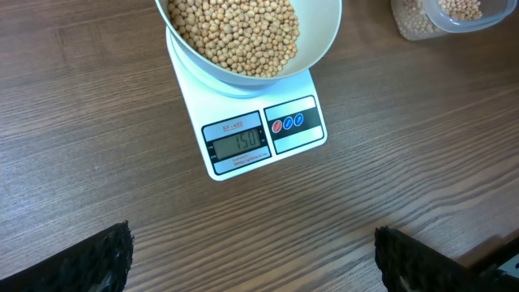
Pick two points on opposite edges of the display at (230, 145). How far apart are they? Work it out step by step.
Actual span ≈ 5.0 cm
Edge pixels: (215, 151), (258, 137)
Apparent span = √((258 - 215)² + (151 - 137)²) = 45 px
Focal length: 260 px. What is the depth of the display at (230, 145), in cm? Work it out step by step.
Distance from the camera = focal length · actual span / apparent span = 260 · 5.0 / 45 = 28.9 cm
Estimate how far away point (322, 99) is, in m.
0.347
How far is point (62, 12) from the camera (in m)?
0.271
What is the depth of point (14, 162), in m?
0.246
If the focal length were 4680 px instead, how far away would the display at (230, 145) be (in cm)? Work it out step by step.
Distance from the camera = focal length · actual span / apparent span = 4680 · 5.0 / 45 = 520.0 cm
